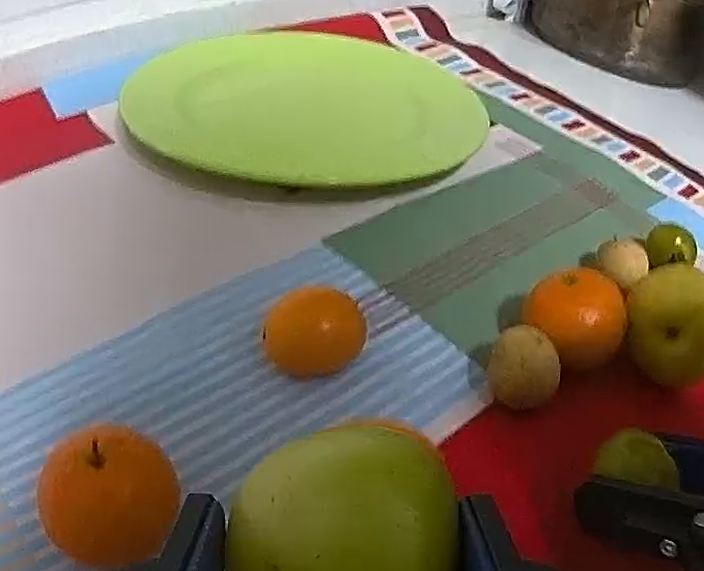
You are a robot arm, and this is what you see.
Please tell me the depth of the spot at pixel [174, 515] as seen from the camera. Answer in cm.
16.0cm
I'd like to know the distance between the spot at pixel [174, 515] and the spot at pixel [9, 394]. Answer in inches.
3.5in
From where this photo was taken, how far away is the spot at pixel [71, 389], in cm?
20.8cm
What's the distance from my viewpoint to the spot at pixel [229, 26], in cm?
45.3cm
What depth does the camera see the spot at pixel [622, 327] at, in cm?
22.8cm
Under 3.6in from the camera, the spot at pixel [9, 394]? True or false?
false
